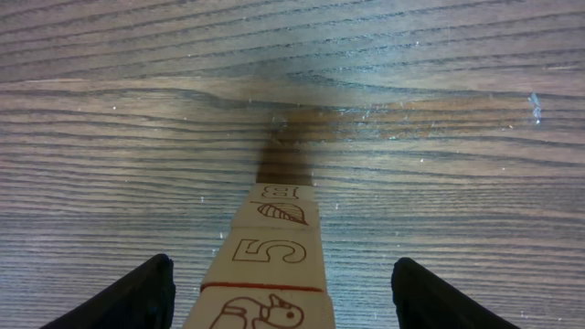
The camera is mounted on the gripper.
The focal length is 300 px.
[request] Which of the two, point 282,286 or point 127,206, is further from the camera?
Options: point 127,206 | point 282,286
[reply] point 127,206
[request] what is distance of point 126,259 to the camera
Options: 17 cm | 6 cm | 10 cm
[reply] 17 cm
[request] Check: point 517,47 nearer than 20 cm to camera?
Options: Yes | No
[reply] Yes
[request] What is the depth value of point 277,173?
Options: 4 cm | 8 cm | 2 cm | 15 cm
[reply] 15 cm
[request] What's the z-distance of point 117,100 from the camera?
Options: 53 cm | 99 cm | 15 cm | 28 cm
[reply] 15 cm
